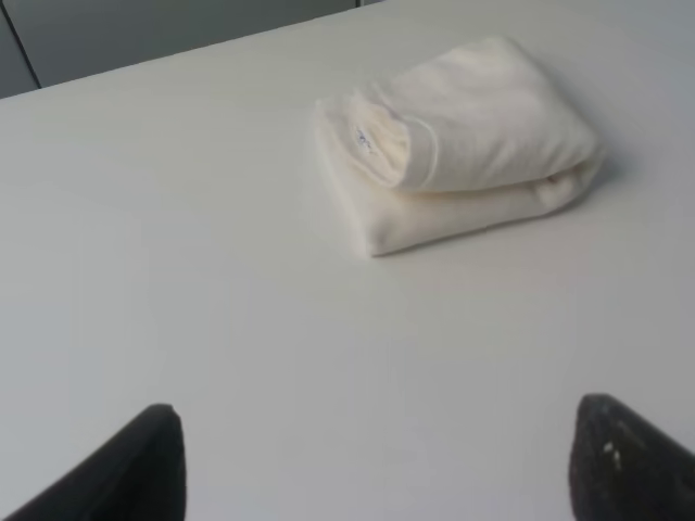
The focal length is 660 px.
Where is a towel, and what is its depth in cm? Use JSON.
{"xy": [462, 143], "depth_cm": 44.8}
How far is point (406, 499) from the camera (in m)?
0.368
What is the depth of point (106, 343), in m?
0.439
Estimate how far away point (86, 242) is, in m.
0.496
